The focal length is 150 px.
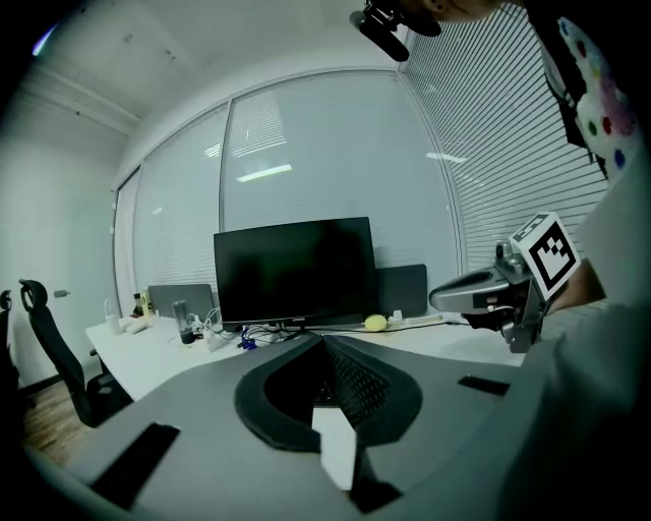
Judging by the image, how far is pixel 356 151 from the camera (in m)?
0.68

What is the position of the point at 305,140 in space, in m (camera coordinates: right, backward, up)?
(-0.099, -0.707, 0.644)

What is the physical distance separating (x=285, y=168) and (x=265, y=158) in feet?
0.49

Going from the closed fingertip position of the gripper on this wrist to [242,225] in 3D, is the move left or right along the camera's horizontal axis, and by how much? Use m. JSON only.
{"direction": "left", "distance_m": 0.439}

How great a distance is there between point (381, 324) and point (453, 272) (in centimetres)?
46.4

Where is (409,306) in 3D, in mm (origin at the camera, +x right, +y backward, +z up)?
(391, -633, -217)

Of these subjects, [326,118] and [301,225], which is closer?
[301,225]

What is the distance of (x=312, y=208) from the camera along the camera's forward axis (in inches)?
27.81

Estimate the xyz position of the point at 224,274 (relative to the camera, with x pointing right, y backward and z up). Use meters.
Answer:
(-0.389, -0.537, -0.057)

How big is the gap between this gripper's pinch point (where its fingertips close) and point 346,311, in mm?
496

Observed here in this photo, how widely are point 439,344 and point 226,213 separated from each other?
1.16m

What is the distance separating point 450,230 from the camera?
63.1cm

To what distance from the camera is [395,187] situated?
0.66 meters

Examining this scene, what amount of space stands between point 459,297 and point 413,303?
0.59 m

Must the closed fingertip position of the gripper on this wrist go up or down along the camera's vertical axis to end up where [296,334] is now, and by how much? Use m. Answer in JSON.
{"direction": "down", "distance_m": 0.261}

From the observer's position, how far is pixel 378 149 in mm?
665

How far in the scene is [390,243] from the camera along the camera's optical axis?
67.0 cm

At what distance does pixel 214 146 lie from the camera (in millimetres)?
777

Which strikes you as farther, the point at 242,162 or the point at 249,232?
the point at 242,162

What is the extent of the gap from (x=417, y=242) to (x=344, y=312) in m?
0.47

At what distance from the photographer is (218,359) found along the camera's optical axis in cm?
42.7

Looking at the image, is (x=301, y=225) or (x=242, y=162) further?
(x=242, y=162)

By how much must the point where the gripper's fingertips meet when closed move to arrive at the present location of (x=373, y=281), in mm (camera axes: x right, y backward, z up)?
(189, -476, -33)

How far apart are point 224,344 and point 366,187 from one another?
94.0 centimetres

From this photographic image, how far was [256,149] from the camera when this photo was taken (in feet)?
2.44
